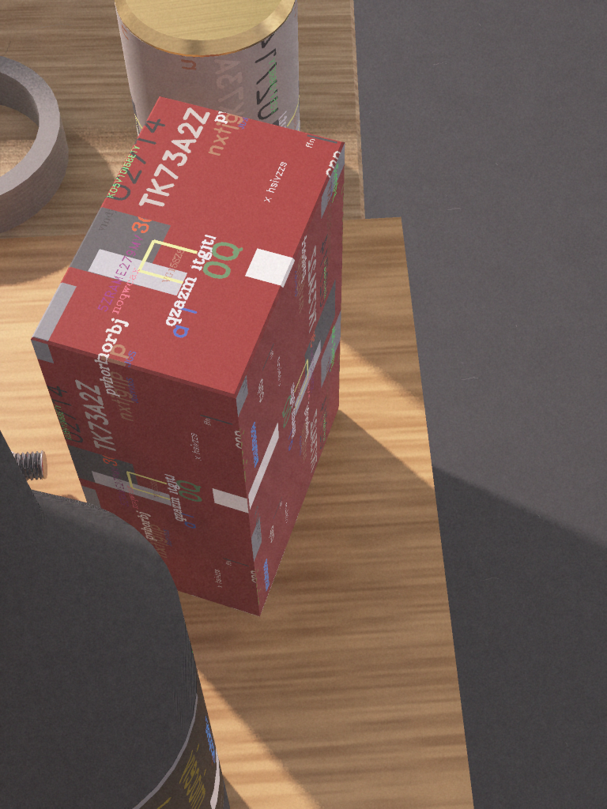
[request] what is the distance from camera to pixel (565, 301) minus the distance to pixel (294, 289)
(in inches) Format: JSON
[reply] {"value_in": 48.6}
[request] Can you tell how far the box at (205, 343) is from the camera? (in inches) Format: JSON
[reply] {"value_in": 14.7}
[request] Which has the lower depth value, pixel (66, 734) or pixel (29, 199)? Format: JSON
[reply] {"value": "pixel (66, 734)"}
[request] Tell me which of pixel (34, 483) and pixel (205, 396) sits nearer to the lens. Format: JSON
[reply] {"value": "pixel (205, 396)"}
[request] Please report the distance between the lens and pixel (143, 54). (in inches) Format: JSON
[reply] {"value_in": 20.7}
